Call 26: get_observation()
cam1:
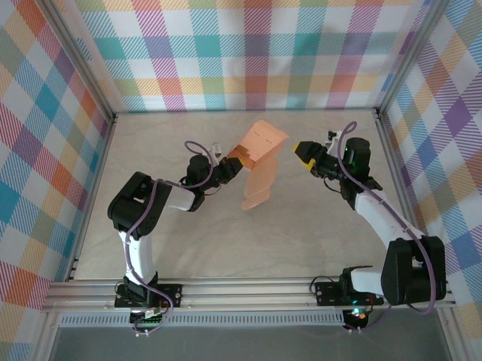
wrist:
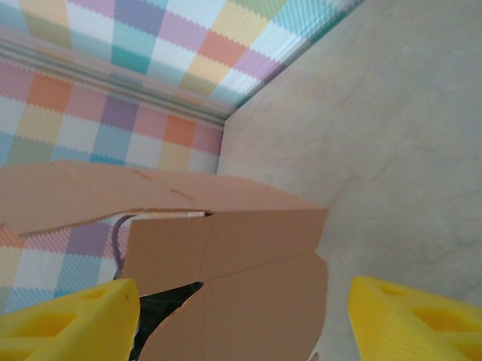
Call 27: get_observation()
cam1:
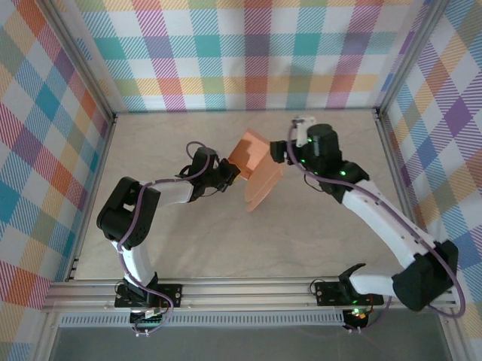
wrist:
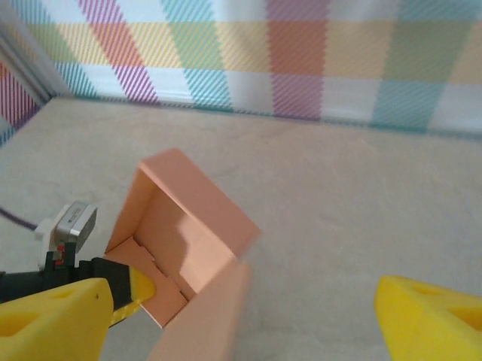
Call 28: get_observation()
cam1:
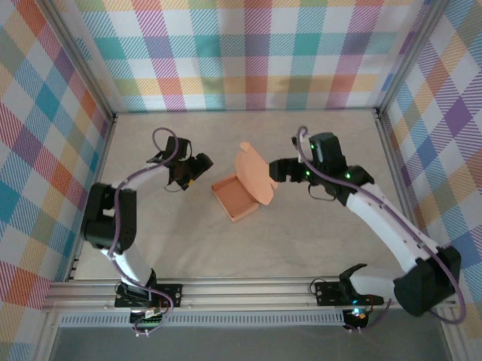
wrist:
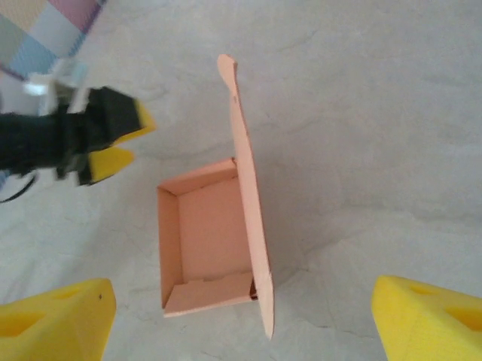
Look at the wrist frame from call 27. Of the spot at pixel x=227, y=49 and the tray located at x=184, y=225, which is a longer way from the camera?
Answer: the spot at pixel x=227, y=49
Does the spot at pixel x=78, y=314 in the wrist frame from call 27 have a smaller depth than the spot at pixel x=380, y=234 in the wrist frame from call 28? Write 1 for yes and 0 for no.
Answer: 1
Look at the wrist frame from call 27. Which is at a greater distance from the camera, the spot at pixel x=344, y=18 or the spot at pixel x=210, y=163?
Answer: the spot at pixel x=210, y=163
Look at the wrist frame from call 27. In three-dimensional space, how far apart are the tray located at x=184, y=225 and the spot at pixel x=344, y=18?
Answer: 0.353m
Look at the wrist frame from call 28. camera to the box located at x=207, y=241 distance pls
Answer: 0.361m
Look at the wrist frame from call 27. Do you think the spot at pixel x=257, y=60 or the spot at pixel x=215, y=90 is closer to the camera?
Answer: the spot at pixel x=257, y=60
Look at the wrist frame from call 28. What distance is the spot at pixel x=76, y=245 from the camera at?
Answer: 0.453m
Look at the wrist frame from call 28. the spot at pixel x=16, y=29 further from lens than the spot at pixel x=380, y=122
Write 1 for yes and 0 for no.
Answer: 1
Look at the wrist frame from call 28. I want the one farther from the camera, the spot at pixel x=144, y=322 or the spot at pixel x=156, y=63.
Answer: the spot at pixel x=156, y=63
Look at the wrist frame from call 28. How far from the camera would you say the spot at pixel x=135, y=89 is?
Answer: 0.525m
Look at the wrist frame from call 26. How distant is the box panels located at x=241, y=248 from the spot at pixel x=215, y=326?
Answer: 0.045m
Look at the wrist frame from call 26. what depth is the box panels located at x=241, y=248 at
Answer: 0.175m
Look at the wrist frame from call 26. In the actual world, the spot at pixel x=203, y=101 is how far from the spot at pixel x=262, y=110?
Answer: 0.266m
